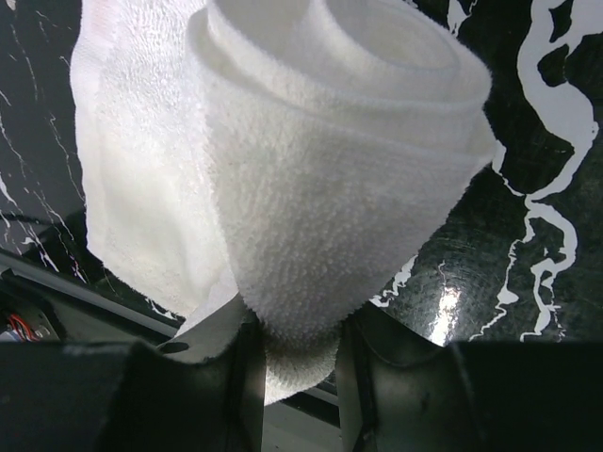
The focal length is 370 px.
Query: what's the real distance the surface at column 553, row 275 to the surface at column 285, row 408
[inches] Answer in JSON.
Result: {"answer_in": 7.9}
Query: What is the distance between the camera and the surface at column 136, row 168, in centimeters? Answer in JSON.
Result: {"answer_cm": 17.5}
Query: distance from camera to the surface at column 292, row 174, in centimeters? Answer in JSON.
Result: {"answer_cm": 7.6}
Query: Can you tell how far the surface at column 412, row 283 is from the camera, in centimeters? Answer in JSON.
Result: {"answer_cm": 15.8}
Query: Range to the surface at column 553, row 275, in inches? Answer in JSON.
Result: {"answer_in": 5.1}
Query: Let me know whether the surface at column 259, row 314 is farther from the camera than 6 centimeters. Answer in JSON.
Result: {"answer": true}
